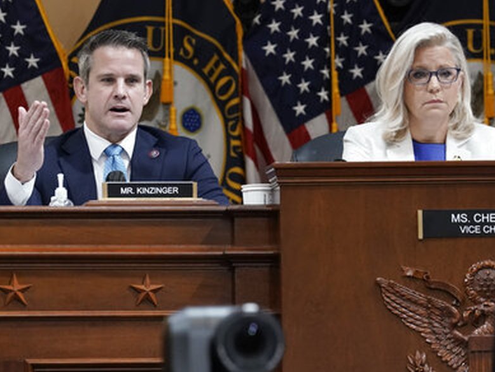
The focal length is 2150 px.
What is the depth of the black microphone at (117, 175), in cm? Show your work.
Opposite edges: (105, 179), (127, 179)
Real span across the view ≈ 7.0 cm
Span in the image = 127 − 105 = 22 px
Distance from the camera = focal length × real span / span in the image = 2150 × 7.0 / 22 = 684.1 cm
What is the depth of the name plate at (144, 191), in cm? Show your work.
Opposite edges: (102, 189), (198, 189)
Real span across the view ≈ 28.3 cm
Span in the image = 198 − 102 = 96 px
Distance from the camera = focal length × real span / span in the image = 2150 × 28.3 / 96 = 633.8 cm
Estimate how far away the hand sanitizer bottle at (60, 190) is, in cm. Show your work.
Opposite edges: (61, 173), (61, 206)
Real span across the view ≈ 10.9 cm
Span in the image = 206 − 173 = 33 px
Distance from the camera = focal length × real span / span in the image = 2150 × 10.9 / 33 = 710.2 cm
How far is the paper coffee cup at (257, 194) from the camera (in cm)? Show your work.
Opposite edges: (241, 194), (272, 194)
Real span across the view ≈ 9.3 cm
Span in the image = 272 − 241 = 31 px
Distance from the camera = focal length × real span / span in the image = 2150 × 9.3 / 31 = 645.0 cm
